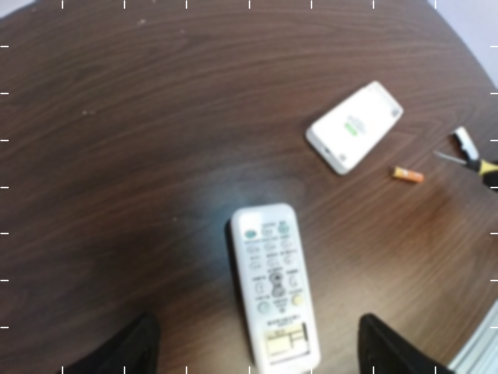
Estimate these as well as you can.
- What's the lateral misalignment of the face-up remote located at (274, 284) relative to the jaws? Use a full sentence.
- The left/right displacement of the face-up remote located at (274, 284) relative to the tool tip is 11 mm right.
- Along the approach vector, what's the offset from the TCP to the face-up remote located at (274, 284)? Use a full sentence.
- Along the tool axis, the face-up remote located at (274, 284) sits beyond the tool tip by 71 mm.
